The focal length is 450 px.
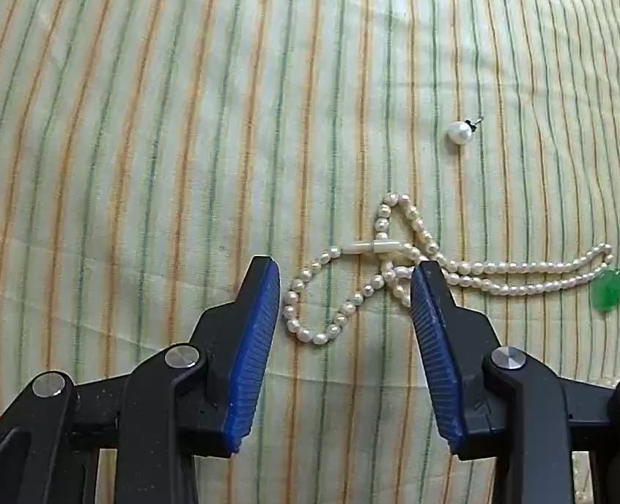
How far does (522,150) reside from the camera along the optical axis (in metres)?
0.157

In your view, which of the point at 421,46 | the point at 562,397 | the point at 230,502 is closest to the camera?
the point at 562,397

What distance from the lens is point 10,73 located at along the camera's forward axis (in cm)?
11.5

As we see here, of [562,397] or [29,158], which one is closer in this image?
[562,397]

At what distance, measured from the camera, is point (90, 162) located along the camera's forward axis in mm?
121

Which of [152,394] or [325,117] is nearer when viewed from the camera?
[152,394]

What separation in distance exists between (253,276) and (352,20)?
0.097 metres

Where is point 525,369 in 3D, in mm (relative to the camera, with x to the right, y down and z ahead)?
(39, 24, 76)

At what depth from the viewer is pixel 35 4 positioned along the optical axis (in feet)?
0.384

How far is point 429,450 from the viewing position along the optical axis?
0.141 m

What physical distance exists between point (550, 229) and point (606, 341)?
0.060 m

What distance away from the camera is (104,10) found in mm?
123

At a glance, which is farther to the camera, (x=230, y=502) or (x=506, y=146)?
(x=506, y=146)

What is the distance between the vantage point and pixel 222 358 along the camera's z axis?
8.5cm

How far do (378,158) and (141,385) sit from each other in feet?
0.337

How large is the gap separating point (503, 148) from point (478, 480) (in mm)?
126

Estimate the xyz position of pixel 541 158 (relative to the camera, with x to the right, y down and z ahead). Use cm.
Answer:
(9.1, -3.4, 15.9)

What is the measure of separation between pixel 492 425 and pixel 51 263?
11.8cm

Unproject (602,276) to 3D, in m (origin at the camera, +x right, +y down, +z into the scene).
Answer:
(0.122, 0.016, 0.163)

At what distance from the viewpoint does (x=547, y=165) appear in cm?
15.9

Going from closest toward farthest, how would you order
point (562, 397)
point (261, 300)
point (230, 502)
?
1. point (562, 397)
2. point (261, 300)
3. point (230, 502)

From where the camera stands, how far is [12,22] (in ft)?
0.376

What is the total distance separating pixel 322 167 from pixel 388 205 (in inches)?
0.94
